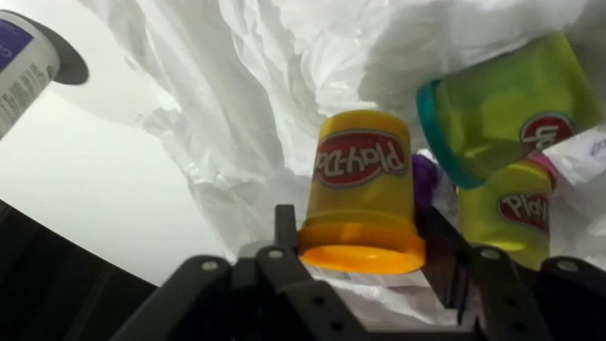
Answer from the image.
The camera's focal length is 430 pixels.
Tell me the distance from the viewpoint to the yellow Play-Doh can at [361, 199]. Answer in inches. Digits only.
6

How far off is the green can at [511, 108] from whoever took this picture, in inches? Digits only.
7

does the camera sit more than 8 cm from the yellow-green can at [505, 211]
Yep.

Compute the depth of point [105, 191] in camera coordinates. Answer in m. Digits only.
0.39

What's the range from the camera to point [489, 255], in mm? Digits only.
127

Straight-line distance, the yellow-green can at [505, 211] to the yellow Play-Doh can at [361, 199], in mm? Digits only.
81

